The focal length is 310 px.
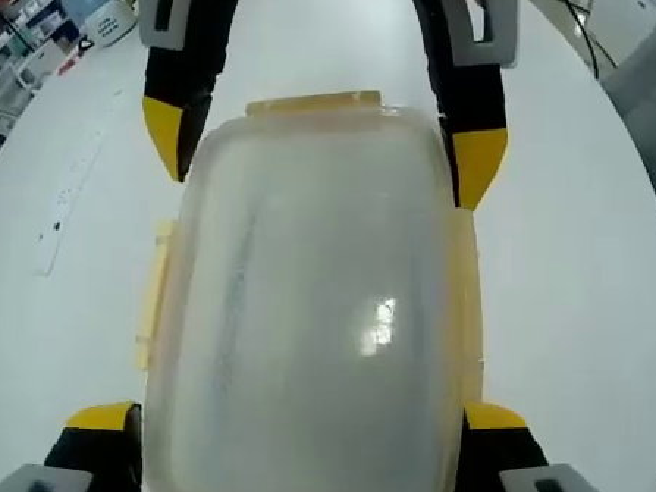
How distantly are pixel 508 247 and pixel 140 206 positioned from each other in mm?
269

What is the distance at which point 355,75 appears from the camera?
0.239 meters

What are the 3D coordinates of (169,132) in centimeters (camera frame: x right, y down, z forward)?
(-6.7, -4.9, 11.4)

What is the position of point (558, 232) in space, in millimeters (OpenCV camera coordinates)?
(150, -11, 161)

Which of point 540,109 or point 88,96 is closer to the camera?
point 540,109

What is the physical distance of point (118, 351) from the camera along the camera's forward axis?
17.4cm

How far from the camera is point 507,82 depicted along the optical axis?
0.714 ft

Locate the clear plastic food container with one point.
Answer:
(314, 331)

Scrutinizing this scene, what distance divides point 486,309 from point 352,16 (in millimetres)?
333

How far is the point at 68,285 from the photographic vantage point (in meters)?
0.205

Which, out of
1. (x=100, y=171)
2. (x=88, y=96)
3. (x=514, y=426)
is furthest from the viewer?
(x=88, y=96)

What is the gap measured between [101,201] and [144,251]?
95 mm

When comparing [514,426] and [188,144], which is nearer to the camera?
[514,426]

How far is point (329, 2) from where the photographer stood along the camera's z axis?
316mm

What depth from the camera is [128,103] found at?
0.975ft

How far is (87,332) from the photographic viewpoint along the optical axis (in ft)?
0.603

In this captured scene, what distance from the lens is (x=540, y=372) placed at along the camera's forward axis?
0.132 m

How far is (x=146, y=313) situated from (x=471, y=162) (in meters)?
0.198

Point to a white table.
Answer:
(21, 331)
